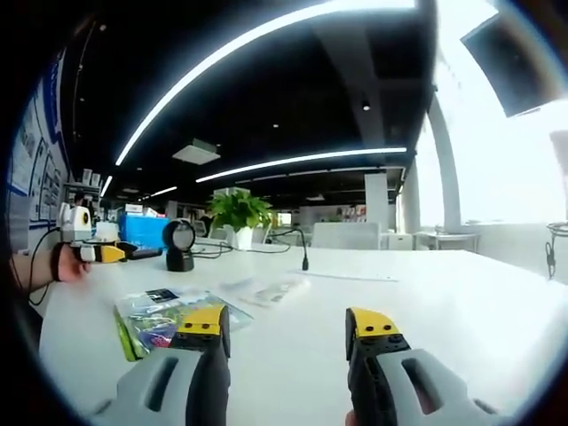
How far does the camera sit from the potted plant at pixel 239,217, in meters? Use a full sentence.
The potted plant at pixel 239,217 is at a depth of 0.900m.
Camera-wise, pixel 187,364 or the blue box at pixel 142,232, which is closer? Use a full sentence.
Comparing how far pixel 187,364 and the blue box at pixel 142,232 are from the camera, the nearer is pixel 187,364.
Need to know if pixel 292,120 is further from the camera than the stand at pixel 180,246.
Yes
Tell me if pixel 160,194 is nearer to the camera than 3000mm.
No
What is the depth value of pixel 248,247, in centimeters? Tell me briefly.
In camera coordinates, pixel 248,247 has a depth of 98.2cm.
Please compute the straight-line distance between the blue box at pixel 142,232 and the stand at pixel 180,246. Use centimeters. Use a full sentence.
The 3D distance between the blue box at pixel 142,232 and the stand at pixel 180,246 comes to 34.8cm.
